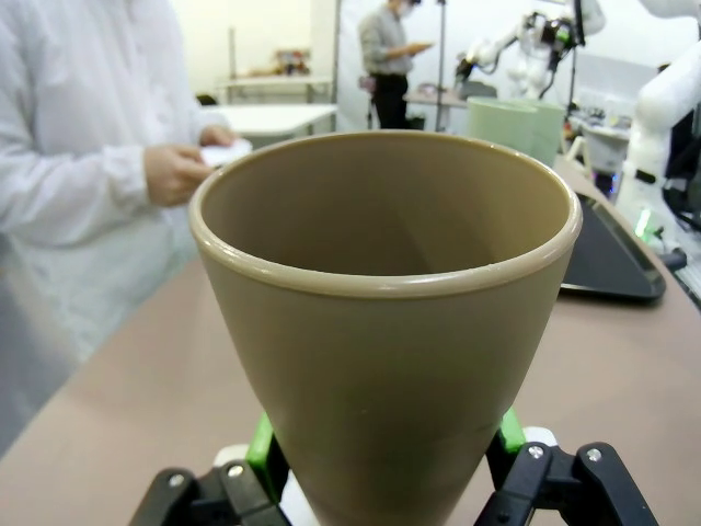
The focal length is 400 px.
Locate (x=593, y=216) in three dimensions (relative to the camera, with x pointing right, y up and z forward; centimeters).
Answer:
(38.3, 8.3, 54.8)

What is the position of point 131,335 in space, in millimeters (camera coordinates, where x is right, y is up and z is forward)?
(-190, -58, 308)

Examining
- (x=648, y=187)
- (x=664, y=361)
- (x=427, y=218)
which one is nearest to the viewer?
(x=427, y=218)

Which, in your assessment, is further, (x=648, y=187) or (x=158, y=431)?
(x=648, y=187)

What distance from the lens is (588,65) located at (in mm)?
2092

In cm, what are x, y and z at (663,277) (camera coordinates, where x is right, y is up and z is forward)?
(37.0, -1.0, 37.0)

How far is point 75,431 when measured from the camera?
8.45 inches

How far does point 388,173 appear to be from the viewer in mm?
117

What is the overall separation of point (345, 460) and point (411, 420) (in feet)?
0.075

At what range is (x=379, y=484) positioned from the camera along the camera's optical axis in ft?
0.292

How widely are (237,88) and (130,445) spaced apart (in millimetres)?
3999

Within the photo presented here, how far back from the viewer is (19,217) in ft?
1.248

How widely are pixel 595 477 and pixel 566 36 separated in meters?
1.000

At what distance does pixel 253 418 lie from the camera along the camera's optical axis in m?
0.244

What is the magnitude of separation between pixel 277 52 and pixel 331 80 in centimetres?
134.0

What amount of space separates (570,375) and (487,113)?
0.959 ft

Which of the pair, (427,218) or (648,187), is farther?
(648,187)

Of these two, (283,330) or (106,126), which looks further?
(106,126)

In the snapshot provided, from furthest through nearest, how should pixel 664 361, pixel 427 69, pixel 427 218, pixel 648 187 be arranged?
pixel 427 69 → pixel 648 187 → pixel 664 361 → pixel 427 218

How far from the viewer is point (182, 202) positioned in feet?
1.641

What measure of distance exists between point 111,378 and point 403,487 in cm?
26.6

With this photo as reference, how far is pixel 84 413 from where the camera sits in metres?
0.230

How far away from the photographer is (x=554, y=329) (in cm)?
32.2
